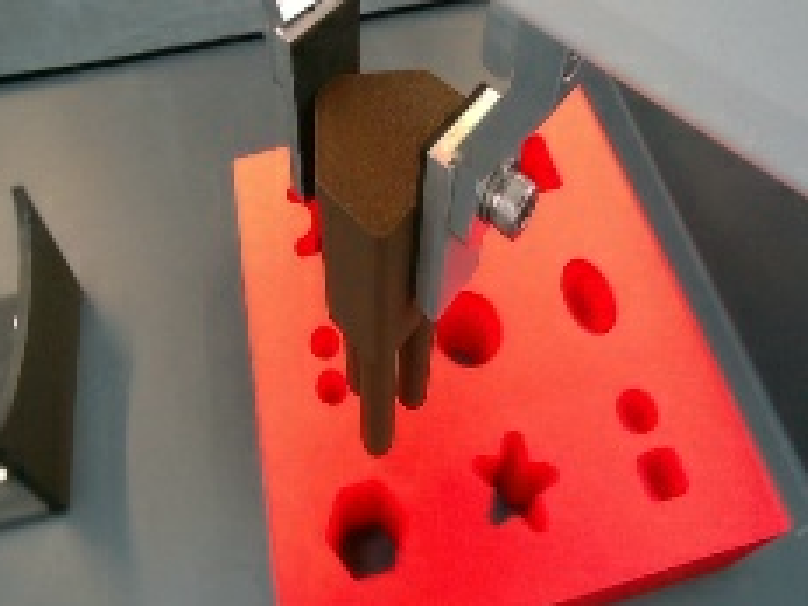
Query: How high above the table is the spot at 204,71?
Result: 0.000 meters
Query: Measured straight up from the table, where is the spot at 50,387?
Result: 0.030 meters
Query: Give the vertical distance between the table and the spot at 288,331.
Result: 0.050 meters
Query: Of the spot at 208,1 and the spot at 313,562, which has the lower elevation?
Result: The spot at 208,1
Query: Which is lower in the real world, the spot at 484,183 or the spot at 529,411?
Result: The spot at 529,411
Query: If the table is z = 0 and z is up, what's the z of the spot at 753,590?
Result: 0.000 meters
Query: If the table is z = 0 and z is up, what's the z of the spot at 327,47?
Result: 0.208 meters
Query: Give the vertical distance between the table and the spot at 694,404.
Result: 0.049 meters
